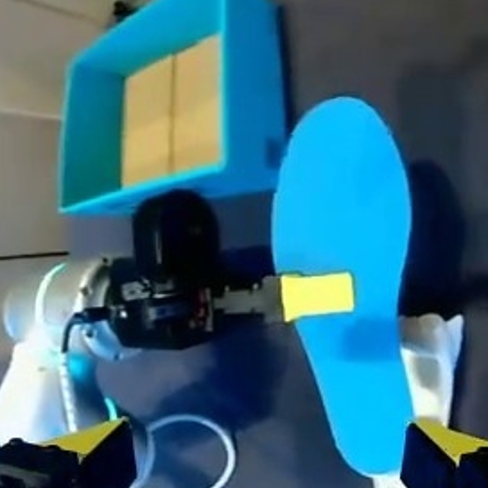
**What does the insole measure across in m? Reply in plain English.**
roughly 0.068 metres

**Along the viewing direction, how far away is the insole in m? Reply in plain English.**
Roughly 0.219 metres.

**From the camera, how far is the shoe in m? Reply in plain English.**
0.364 metres from the camera.

